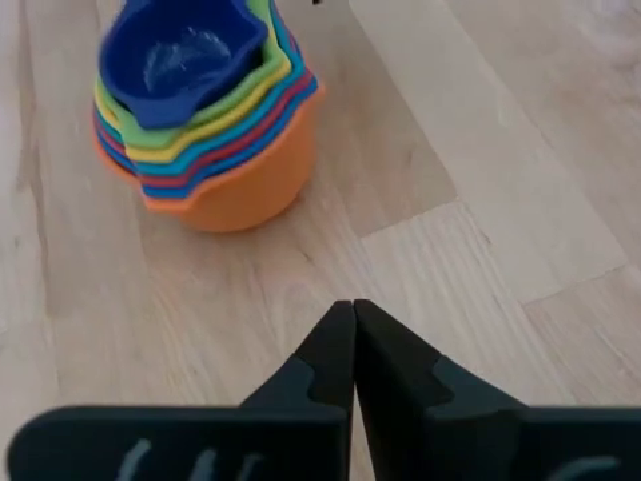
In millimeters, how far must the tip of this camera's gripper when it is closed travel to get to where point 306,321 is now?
66

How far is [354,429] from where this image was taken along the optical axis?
15.4 centimetres

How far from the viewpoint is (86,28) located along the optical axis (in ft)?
0.84

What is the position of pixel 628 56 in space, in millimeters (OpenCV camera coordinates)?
(143, -86, 204)

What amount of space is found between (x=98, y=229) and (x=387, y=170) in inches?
5.41

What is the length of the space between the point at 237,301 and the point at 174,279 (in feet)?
0.10

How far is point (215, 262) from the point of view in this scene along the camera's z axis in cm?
18.6

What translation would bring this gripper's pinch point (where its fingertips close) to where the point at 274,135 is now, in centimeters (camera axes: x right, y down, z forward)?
(-2.3, -5.5, 3.8)

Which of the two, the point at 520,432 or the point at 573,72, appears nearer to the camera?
the point at 520,432

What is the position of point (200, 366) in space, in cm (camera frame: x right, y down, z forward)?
(-4.7, 5.0, 17.0)

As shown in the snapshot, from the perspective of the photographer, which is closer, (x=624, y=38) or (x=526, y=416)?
(x=526, y=416)

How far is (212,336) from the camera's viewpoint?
0.570 ft

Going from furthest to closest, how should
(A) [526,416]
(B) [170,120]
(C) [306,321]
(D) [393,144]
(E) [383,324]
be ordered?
(D) [393,144] > (C) [306,321] > (B) [170,120] > (E) [383,324] > (A) [526,416]

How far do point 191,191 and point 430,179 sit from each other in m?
0.10

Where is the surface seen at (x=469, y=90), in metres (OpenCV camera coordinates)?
(0.071, -0.071, 0.207)

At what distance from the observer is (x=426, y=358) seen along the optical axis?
73mm

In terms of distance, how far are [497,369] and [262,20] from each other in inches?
5.87

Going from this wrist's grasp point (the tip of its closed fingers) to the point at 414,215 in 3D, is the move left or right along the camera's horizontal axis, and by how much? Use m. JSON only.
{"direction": "right", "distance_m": 0.033}

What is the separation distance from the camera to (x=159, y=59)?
156 millimetres

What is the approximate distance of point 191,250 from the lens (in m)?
0.19

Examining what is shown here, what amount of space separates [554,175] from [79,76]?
0.25 m

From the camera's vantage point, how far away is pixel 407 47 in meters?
0.22

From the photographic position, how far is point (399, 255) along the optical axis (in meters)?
0.18

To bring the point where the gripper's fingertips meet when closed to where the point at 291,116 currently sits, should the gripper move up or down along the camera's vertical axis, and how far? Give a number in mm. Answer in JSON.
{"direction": "up", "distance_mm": 62}

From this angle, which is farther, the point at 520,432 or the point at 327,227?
the point at 327,227

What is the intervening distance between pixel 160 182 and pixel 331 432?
0.412 feet

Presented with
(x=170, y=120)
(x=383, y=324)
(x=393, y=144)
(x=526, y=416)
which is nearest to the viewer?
(x=526, y=416)
